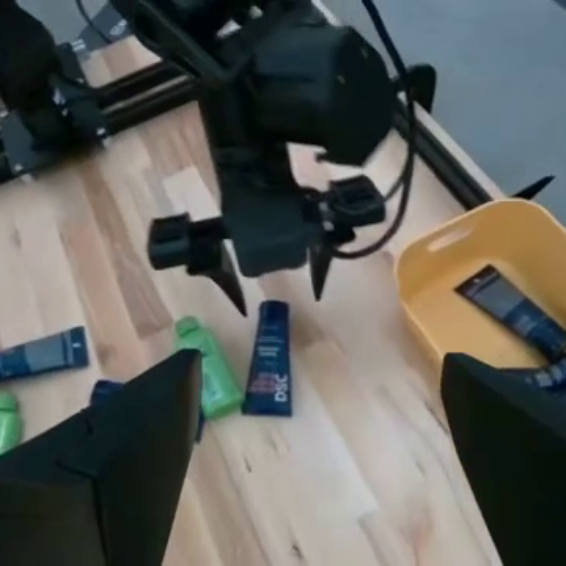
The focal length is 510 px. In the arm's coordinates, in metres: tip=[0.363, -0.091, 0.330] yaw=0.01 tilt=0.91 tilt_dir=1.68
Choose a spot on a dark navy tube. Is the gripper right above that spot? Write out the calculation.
Dark navy tube: at (268, 392)
Going straight down, the gripper lands at: (342, 532)
Error right in the image ≈ -0.059 m
Error up in the image ≈ 0.112 m
Image right, in the arm's axes = (cos(yaw), sin(yaw)) = (cos(0.01), sin(0.01)) = (1.000, 0.010)
Image up, in the arm's axes = (-sin(yaw), cos(yaw)) = (-0.010, 1.000)
Move = error right × image right + error up × image up = -0.059 × (1.000, 0.010) + 0.112 × (-0.010, 1.000) = (-0.060, 0.111) m
Goal = tip + move = (0.363, -0.091) + (-0.060, 0.111) = (0.303, 0.020) m
Length of the move = √((-0.060)² + 0.111²) = 0.126 m
Lined up (within 0.02 m)? 0.126 ≥ 0.02, so no
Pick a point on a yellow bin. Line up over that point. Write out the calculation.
Yellow bin: at (510, 235)
Going straight down, the gripper lands at: (342, 532)
Error right in the image ≈ 0.166 m
Error up in the image ≈ 0.237 m
Image right, in the arm's axes = (cos(yaw), sin(yaw)) = (cos(0.01), sin(0.01)) = (1.000, 0.010)
Image up, in the arm's axes = (-sin(yaw), cos(yaw)) = (-0.010, 1.000)
Move = error right × image right + error up × image up = 0.166 × (1.000, 0.010) + 0.237 × (-0.010, 1.000) = (0.164, 0.239) m
Goal = tip + move = (0.363, -0.091) + (0.164, 0.239) = (0.527, 0.148) m
Length of the move = √(0.164² + 0.239²) = 0.290 m
Lined up before moving (within 0.02 m)? 0.290 ≥ 0.02, so no
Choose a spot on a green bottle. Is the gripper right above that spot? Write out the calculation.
Green bottle: at (222, 398)
Going straight down, the gripper lands at: (342, 532)
Error right in the image ≈ -0.096 m
Error up in the image ≈ 0.103 m
Image right, in the arm's axes = (cos(yaw), sin(yaw)) = (cos(0.01), sin(0.01)) = (1.000, 0.010)
Image up, in the arm's axes = (-sin(yaw), cos(yaw)) = (-0.010, 1.000)
Move = error right × image right + error up × image up = -0.096 × (1.000, 0.010) + 0.103 × (-0.010, 1.000) = (-0.097, 0.102) m
Goal = tip + move = (0.363, -0.091) + (-0.097, 0.102) = (0.266, 0.011) m
Length of the move = √((-0.097)² + 0.102²) = 0.141 m
Lined up (within 0.02 m)? 0.141 ≥ 0.02, so no
